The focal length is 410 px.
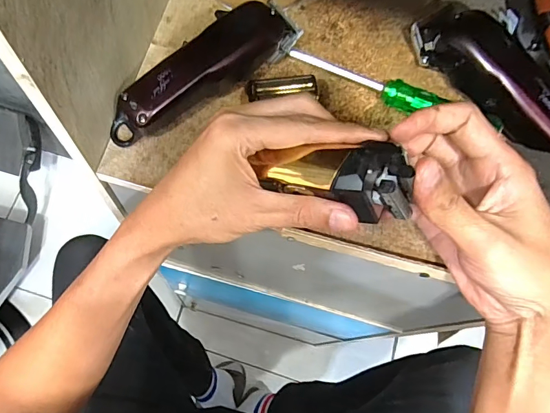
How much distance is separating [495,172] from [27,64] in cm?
27.0

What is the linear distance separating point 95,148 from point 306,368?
3.296ft

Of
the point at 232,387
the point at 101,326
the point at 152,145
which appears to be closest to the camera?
the point at 101,326

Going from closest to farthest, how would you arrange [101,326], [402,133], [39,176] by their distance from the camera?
[402,133], [101,326], [39,176]

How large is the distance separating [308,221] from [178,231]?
85mm

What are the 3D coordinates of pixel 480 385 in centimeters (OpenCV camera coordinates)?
(14.8, 13.2, 31.9)

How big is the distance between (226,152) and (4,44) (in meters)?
0.128

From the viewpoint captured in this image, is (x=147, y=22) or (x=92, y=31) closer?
(x=92, y=31)

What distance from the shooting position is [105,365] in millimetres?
331

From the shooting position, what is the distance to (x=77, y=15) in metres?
0.240

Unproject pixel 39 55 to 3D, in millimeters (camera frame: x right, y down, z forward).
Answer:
(-128, -81, 214)

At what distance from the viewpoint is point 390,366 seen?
0.757m

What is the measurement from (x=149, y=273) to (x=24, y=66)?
0.157 meters

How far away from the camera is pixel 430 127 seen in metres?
0.265

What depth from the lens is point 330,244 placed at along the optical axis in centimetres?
32.5

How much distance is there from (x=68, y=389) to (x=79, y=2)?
11.17 inches

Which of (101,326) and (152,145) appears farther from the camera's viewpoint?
(152,145)

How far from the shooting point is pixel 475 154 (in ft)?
0.887

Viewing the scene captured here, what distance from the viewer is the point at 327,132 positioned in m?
0.260

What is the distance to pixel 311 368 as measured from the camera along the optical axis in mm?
1157

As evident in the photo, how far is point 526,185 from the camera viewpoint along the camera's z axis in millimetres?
264

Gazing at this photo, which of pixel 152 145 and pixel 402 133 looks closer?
pixel 402 133

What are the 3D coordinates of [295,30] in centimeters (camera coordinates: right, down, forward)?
(1.5, -14.9, 37.0)
